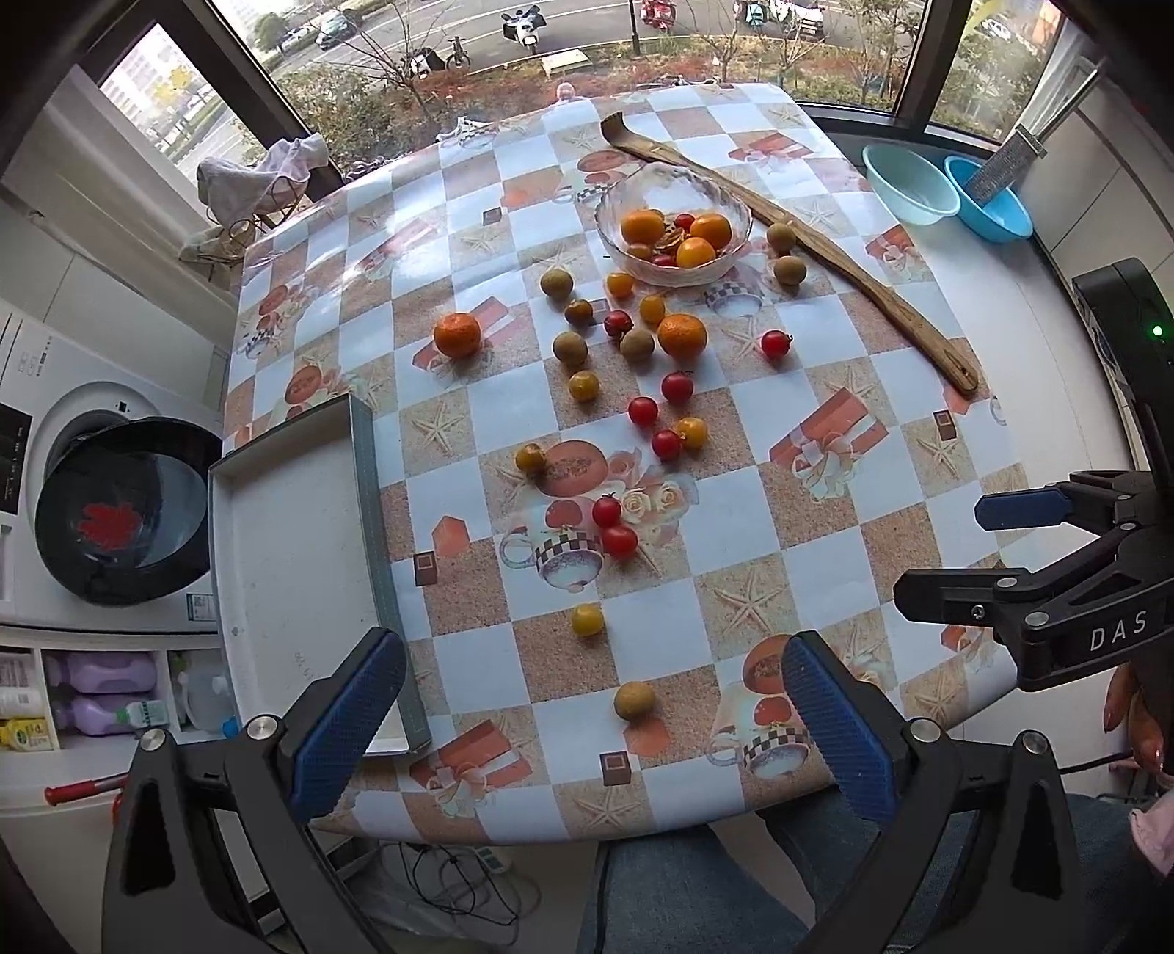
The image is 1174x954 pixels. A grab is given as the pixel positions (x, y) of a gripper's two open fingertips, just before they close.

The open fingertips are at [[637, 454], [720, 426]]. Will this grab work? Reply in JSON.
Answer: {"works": true}

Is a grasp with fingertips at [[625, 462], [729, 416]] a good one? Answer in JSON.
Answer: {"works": true}

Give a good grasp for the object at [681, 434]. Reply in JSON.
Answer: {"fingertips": [[632, 466], [724, 416]]}

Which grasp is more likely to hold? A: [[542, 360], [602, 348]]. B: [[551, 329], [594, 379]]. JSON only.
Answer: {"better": "A", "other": "blocked"}

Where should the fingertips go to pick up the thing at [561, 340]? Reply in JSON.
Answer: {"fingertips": [[544, 364], [599, 344]]}

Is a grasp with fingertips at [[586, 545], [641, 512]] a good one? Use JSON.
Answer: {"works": true}

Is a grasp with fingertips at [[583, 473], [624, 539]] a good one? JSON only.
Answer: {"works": false, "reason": "finger_hits_object"}

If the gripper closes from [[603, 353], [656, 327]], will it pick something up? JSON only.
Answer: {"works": false, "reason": "blocked"}

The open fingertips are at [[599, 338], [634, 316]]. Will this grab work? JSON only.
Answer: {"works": true}

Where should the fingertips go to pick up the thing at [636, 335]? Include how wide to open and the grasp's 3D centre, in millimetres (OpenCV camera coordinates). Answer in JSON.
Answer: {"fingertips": [[606, 347], [648, 327]], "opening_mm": 38, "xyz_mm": [28, -129, 338]}

